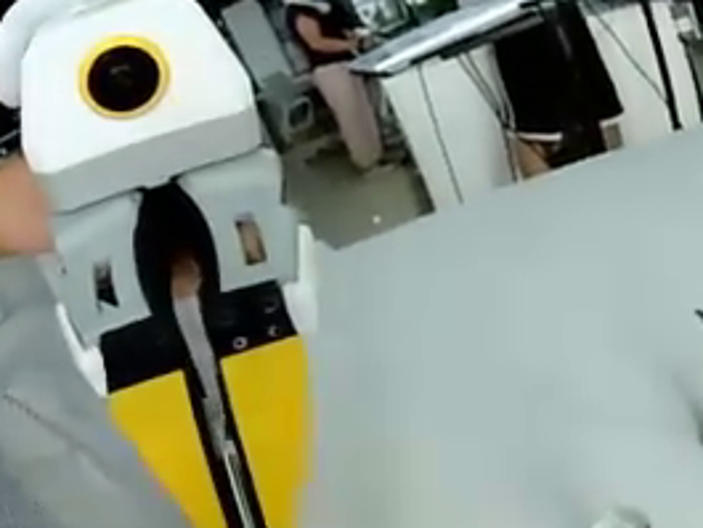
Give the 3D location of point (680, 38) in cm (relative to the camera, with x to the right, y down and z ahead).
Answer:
(126.4, -90.2, 174.6)

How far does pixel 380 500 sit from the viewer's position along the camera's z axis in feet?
0.873

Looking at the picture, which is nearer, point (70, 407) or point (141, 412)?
point (141, 412)

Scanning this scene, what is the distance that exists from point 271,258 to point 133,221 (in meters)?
0.051

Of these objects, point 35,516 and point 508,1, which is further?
point 508,1

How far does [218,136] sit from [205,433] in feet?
0.331

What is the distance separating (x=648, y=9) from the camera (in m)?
1.630

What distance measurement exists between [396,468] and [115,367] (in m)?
0.194

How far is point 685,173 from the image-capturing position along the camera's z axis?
45.8cm

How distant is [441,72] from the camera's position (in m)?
1.703

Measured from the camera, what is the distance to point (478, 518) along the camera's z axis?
0.764ft

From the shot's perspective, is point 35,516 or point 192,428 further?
point 35,516

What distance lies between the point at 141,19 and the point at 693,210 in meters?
0.421

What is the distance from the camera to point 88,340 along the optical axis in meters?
0.138

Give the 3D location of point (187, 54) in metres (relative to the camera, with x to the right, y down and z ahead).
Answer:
(-0.046, -0.065, 0.157)

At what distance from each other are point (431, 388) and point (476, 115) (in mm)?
1545

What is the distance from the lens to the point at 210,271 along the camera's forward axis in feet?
0.536

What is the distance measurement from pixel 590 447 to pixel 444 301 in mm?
194

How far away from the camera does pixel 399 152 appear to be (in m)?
3.880

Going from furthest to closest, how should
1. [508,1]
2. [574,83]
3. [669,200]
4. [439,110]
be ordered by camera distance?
[439,110] > [574,83] > [508,1] > [669,200]

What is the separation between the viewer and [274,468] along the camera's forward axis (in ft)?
0.375

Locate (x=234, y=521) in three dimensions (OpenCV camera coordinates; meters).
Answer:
(-0.024, 0.055, 0.109)

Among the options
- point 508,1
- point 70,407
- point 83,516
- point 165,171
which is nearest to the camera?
point 165,171
